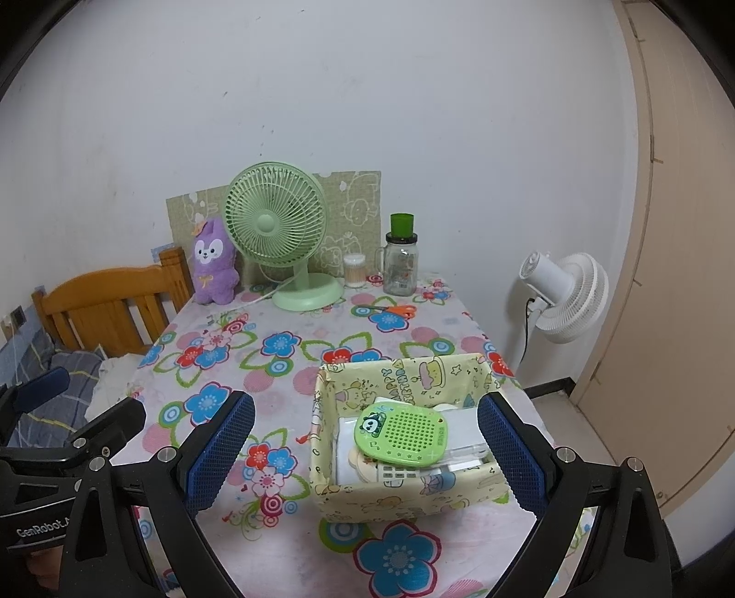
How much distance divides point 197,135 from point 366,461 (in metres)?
0.808

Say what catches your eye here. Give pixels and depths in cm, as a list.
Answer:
- pale yellow cartoon-printed fabric box [404, 499]: 19.2 cm

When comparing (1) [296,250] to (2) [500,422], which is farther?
(1) [296,250]

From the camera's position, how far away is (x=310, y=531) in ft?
0.752

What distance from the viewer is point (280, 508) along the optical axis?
0.252 meters

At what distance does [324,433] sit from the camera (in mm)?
257

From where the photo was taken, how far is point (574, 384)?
1185 mm

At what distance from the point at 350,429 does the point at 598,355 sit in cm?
131.3

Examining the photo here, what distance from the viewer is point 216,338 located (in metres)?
0.535

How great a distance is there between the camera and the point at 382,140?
612mm

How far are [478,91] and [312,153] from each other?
0.491 meters

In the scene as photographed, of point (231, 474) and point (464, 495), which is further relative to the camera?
point (231, 474)

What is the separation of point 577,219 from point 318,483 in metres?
1.078

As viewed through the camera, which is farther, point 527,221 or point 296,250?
point 527,221

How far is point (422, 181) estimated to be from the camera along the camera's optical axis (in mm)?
677

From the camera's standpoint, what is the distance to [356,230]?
73.2 cm

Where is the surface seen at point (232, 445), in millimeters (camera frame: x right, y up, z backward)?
(-50, -48, -89)

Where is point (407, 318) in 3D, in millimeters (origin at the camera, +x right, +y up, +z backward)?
(87, -6, -586)
